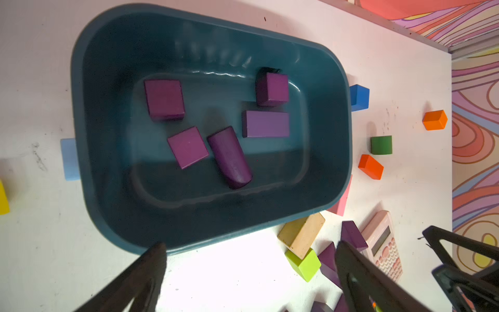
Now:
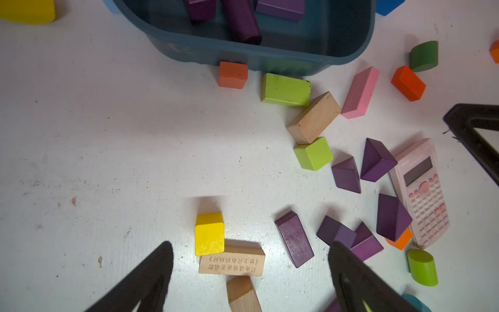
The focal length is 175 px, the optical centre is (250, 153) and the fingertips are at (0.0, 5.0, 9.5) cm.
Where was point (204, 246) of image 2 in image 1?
out of view
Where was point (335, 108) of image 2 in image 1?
[320, 220]
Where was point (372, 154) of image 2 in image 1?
[348, 238]
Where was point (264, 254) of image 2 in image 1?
out of view
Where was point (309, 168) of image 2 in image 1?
[302, 277]
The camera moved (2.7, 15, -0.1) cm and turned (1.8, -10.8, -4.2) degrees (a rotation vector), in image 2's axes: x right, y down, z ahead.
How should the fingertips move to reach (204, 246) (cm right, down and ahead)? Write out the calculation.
Match in image 1: out of view, so can't triangulate
Depth: about 17.5 cm
Right of the camera: about -4.6 cm
Down from the camera: about 8.7 cm
Offset = (right, down, depth) - fingertips = (-4.6, 8.7, 17.5) - (0.0, 5.0, 9.5) = (-4.6, 3.7, 8.0) cm
Between the fingers? no
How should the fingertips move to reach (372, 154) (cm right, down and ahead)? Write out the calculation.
Match in image 1: (348, 238)
Lens distortion: small
With the camera's turn undone = (348, 238) rotated by (-1.8, 10.8, 4.2) degrees = (391, 267)
Parallax in y = 267 - 154 = 113 px
Pixels from centre = 267 - 153 = 114 px
Depth = (focal length * move down - pixels from centre * move ahead) / parallax = (175 * 15 - 114 * (-0.1)) / 113 = (2625 - (-11.4)) / 113 = 2636.4 / 113 = 23.3 cm
Right of the camera = (x - centre x) * depth / focal length = (372 - 250) * 23.3 / 175 = 16.2 cm
Down from the camera = (y - centre y) * depth / focal length = (154 - 153) * 23.3 / 175 = 0.1 cm
Offset = (right, down, depth) - fingertips = (16.2, 0.1, 23.3) - (0.0, 5.0, 9.5) = (16.2, -4.9, 13.8) cm
Between the fingers? no
